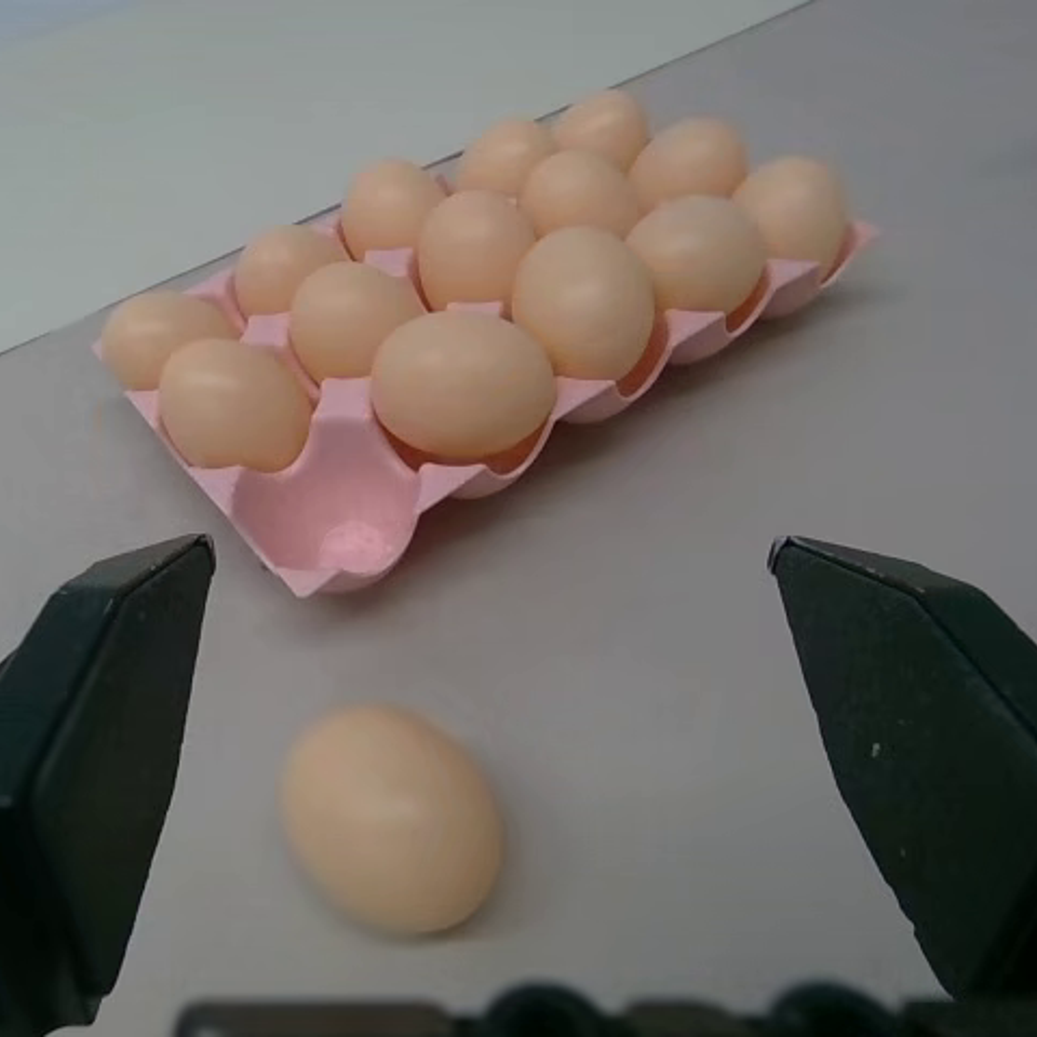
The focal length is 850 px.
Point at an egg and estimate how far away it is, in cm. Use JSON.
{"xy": [389, 817], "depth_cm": 15.4}
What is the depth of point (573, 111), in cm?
32.5
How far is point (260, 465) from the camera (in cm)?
23.0
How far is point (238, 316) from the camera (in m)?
0.273
